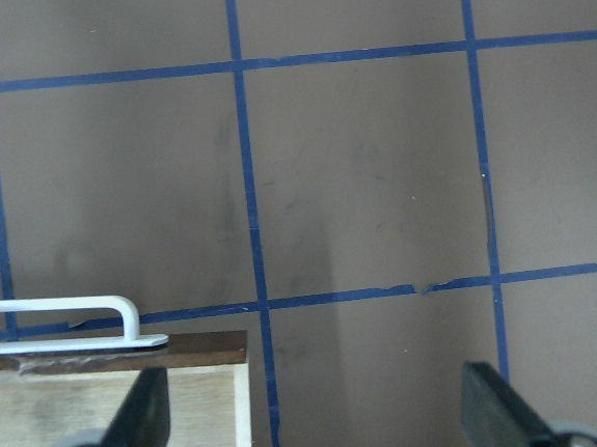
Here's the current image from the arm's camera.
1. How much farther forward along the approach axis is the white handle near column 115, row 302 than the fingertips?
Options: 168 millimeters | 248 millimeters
168 millimeters
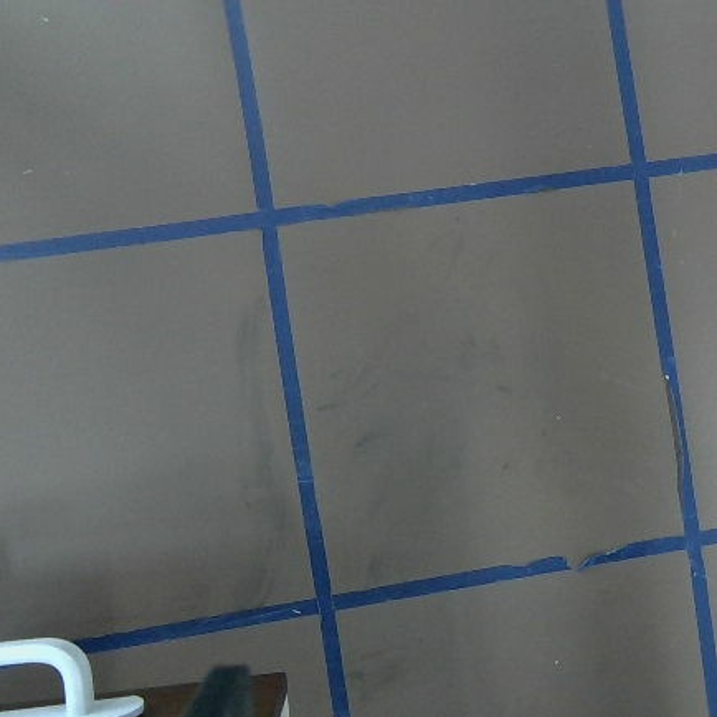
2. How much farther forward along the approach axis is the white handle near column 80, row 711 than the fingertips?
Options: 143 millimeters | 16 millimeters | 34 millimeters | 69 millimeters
143 millimeters
